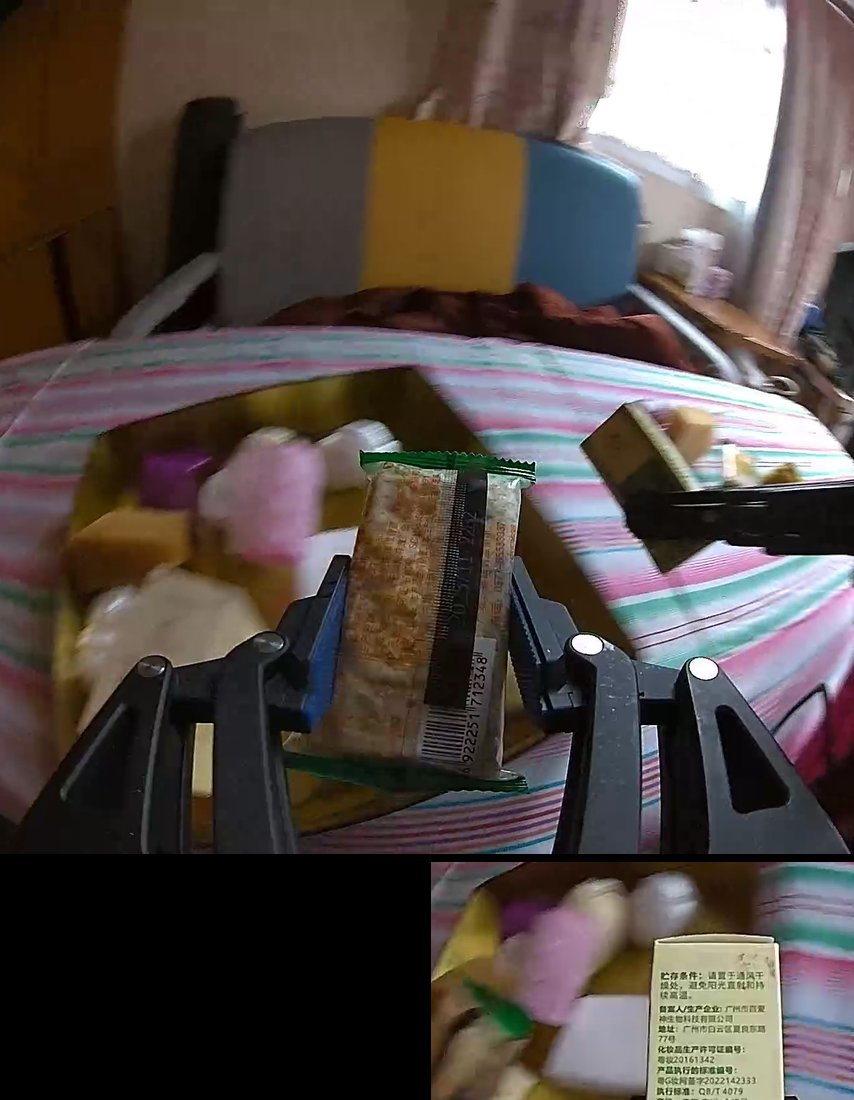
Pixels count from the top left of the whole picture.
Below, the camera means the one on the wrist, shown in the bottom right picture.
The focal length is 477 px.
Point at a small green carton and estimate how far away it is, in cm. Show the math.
Pixel: (716, 1085)
Opposite edges: (646, 1092), (784, 1093)
Span in the image = sqrt((784 - 646)**2 + (1093 - 1092)**2) = 138 px
Actual span ~ 3.0 cm
Distance from the camera = focal length * actual span / span in the image = 477 * 3.0 / 138 = 10.4 cm
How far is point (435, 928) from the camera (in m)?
0.492
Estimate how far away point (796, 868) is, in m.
0.295
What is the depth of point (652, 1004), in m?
0.110
